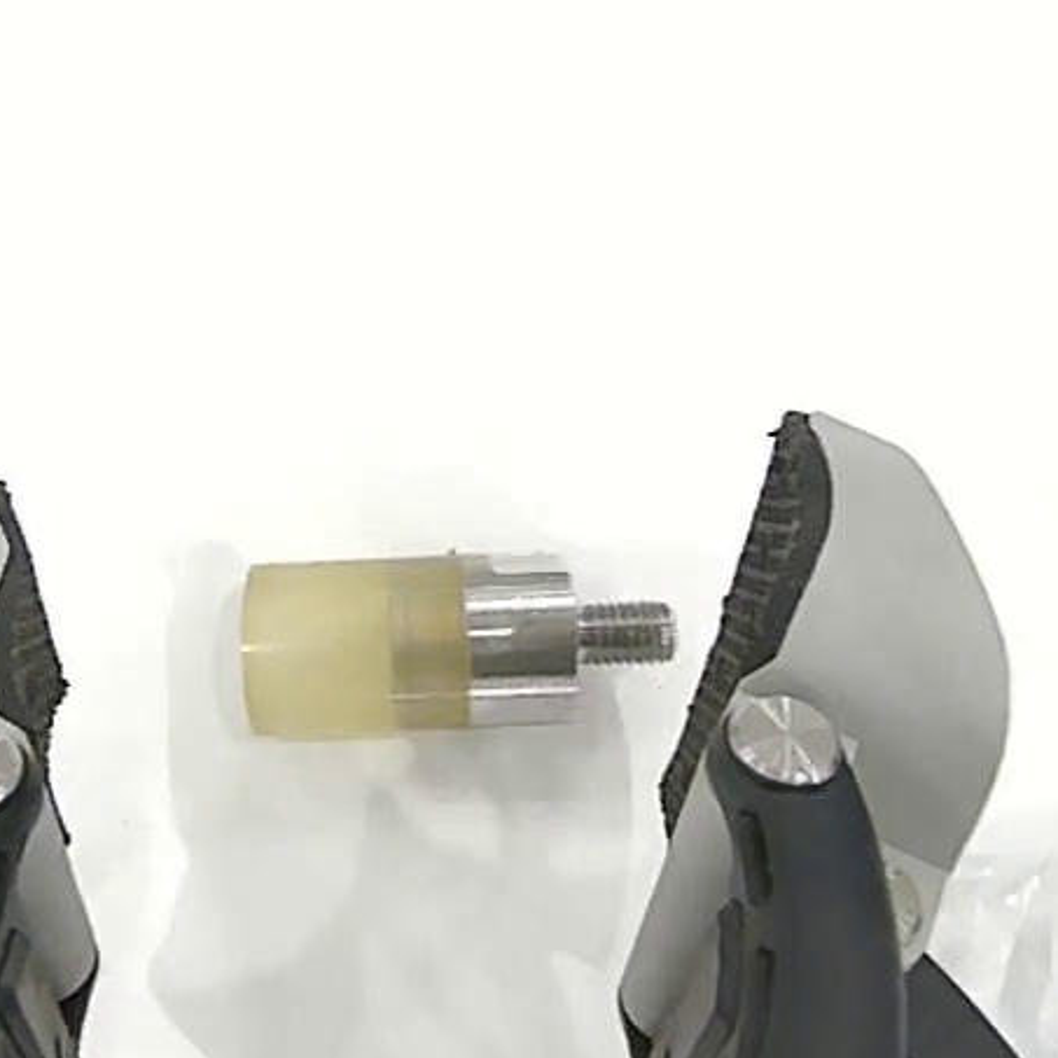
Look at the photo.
the small cream-and-metal cylinder width, estimated:
0.9 inches.
the small cream-and-metal cylinder real-world length:
2.4 inches.
distance camera to the small cream-and-metal cylinder:
6.0 inches.
